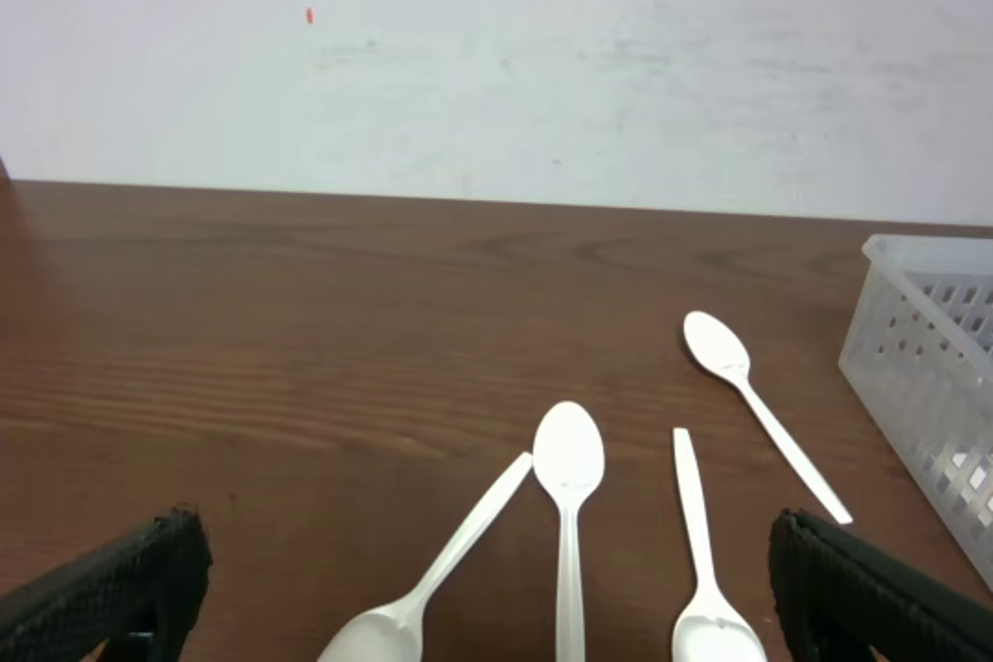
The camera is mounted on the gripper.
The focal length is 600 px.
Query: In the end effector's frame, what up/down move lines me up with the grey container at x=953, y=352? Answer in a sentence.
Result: The TCP, moving up or down in the gripper's frame to center on the grey container at x=953, y=352, needs to go 5.9 cm down.
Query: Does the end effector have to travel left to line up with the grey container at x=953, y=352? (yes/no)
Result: No.
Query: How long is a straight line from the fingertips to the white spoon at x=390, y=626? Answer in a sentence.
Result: The Euclidean distance from the gripper fingertips to the white spoon at x=390, y=626 is 17.3 cm.
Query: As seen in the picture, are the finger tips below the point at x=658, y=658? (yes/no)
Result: No.
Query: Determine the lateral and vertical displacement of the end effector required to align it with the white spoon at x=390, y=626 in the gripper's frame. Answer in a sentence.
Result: In the gripper's frame, pointing the fingers straight at the white spoon at x=390, y=626 calls for a shift of 3.6 cm left and 14.1 cm down.
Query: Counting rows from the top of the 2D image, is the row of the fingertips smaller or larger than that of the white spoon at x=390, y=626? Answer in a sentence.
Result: The row number is smaller for the fingertips.
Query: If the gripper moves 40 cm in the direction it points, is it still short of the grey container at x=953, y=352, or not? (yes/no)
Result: No.
